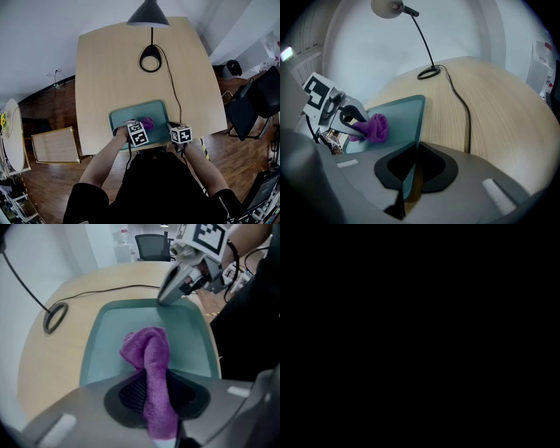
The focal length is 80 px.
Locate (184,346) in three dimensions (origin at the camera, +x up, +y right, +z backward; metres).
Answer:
(-0.020, 0.082, -0.127)

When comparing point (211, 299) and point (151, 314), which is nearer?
point (151, 314)

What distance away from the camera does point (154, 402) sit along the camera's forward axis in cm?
8.1

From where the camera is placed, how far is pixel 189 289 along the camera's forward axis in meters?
0.108

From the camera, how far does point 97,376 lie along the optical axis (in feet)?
0.408

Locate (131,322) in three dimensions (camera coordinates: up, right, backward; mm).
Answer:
(29, -17, -163)

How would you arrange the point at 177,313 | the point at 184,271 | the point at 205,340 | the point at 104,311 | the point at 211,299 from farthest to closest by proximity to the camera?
1. the point at 211,299
2. the point at 104,311
3. the point at 177,313
4. the point at 205,340
5. the point at 184,271

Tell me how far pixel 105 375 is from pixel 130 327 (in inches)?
4.10

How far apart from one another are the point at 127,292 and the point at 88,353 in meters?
0.197

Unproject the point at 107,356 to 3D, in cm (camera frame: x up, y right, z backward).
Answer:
(-4.0, -6.2, -13.8)

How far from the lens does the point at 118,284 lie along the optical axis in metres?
0.244

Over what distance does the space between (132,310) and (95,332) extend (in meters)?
0.099

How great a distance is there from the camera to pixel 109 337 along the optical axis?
15.4cm

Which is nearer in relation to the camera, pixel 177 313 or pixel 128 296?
pixel 177 313

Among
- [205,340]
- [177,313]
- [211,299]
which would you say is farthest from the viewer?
[211,299]

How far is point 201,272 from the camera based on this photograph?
3.20 inches

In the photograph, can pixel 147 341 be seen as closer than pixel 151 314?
Yes

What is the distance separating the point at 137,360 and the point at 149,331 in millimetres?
49

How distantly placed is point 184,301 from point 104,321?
20.0 centimetres

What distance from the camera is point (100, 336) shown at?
0.158m

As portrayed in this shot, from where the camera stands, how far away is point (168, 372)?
3.72 inches

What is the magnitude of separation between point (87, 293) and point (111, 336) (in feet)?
0.828

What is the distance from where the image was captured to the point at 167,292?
130 millimetres
